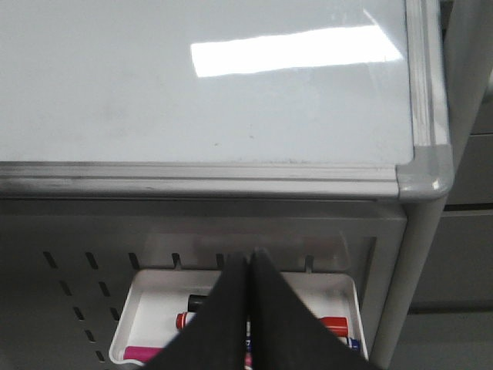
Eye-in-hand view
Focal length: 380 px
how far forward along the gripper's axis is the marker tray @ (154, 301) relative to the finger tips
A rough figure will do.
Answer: Approximately 0.19 metres.
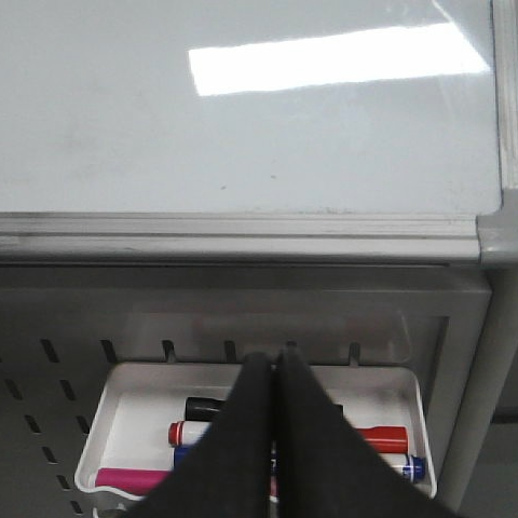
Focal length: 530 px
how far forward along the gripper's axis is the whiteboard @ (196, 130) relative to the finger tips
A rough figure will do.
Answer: Approximately 0.14 metres.
